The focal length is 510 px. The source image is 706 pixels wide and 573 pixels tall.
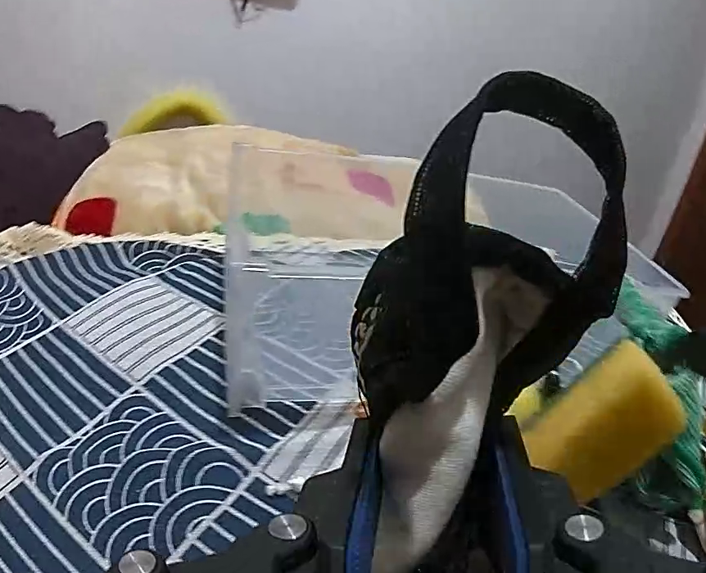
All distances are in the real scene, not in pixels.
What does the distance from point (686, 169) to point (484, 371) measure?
2.473m

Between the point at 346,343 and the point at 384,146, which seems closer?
the point at 346,343

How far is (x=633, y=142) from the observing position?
1887mm

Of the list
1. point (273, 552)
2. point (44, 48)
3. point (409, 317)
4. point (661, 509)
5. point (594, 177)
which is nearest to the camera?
point (273, 552)

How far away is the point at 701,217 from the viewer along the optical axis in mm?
1862

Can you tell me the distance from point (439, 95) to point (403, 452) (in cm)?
167.4

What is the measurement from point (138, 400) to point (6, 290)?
133mm

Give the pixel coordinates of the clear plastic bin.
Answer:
[307, 301]

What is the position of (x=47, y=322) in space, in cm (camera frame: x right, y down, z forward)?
(-17.5, 1.8, 24.8)

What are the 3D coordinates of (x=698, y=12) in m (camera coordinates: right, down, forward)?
(1.461, -1.262, 1.602)

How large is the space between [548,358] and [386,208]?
26.3 cm

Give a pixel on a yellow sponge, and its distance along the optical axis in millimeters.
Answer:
(600, 424), 145 millimeters

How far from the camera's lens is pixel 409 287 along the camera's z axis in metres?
0.098

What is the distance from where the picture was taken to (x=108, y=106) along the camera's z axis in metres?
1.349

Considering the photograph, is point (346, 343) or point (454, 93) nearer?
point (346, 343)

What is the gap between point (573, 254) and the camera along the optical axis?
0.354 m

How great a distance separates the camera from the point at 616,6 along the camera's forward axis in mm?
1535

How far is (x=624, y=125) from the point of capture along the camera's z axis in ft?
6.013

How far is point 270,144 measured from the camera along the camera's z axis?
0.808 m
